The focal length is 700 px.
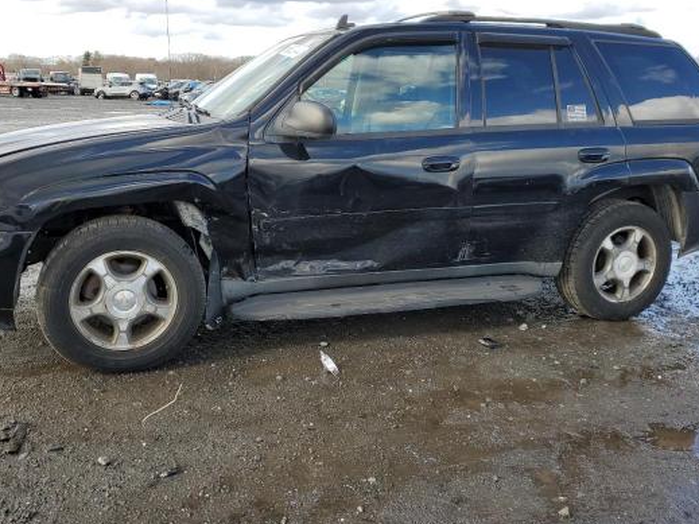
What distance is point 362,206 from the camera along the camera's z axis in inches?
161

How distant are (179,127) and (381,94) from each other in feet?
3.96

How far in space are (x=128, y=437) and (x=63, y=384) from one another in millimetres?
717

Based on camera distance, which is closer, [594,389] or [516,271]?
[594,389]

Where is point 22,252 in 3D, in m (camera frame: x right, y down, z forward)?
(-1.69, -0.05, 3.58)

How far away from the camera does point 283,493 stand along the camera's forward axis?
9.34 feet

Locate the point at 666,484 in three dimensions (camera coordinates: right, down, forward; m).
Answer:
(1.34, 0.94, 3.00)

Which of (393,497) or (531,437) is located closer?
(393,497)

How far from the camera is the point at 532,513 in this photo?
2.76 m

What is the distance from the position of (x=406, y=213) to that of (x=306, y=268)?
68 centimetres

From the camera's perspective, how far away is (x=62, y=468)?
2.97 meters

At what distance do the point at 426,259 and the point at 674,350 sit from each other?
1.70 metres

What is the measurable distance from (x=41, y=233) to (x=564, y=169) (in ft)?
10.4

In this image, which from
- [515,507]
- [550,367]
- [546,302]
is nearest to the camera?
[515,507]

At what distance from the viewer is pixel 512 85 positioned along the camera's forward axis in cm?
446

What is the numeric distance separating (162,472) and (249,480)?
1.25 feet

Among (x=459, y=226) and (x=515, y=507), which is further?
(x=459, y=226)

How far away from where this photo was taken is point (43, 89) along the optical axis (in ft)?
158

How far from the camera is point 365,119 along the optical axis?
412 cm

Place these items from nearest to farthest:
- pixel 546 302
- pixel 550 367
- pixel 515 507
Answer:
pixel 515 507 < pixel 550 367 < pixel 546 302

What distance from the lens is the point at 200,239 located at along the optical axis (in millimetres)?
3988

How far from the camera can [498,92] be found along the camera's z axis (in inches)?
174

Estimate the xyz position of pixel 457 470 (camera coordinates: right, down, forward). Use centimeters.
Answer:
(47, 90, 305)
